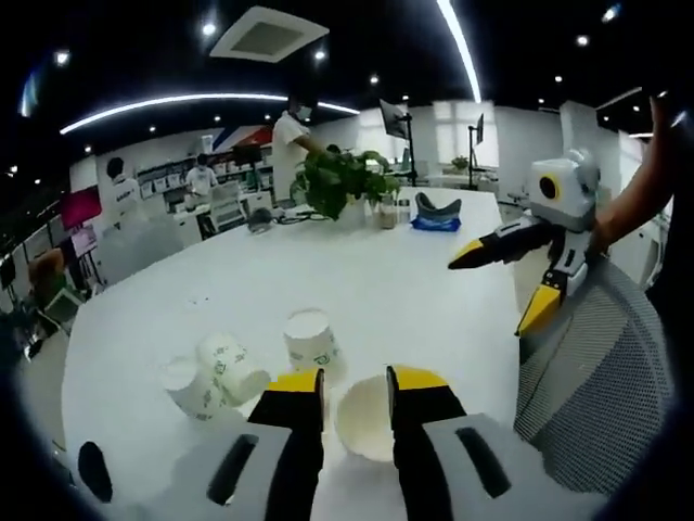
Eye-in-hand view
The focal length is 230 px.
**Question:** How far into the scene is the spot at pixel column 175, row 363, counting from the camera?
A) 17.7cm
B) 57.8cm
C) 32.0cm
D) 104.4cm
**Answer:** A)

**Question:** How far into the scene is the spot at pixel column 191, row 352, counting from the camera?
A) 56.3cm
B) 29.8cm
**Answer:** B)

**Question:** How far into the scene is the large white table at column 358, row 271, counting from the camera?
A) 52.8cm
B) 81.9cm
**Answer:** A)

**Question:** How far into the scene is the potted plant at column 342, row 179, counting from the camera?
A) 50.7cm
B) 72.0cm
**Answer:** B)

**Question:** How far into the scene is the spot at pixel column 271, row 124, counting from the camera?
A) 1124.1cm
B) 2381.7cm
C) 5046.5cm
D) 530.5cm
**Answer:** D)

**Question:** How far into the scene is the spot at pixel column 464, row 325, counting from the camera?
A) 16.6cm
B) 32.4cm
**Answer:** B)

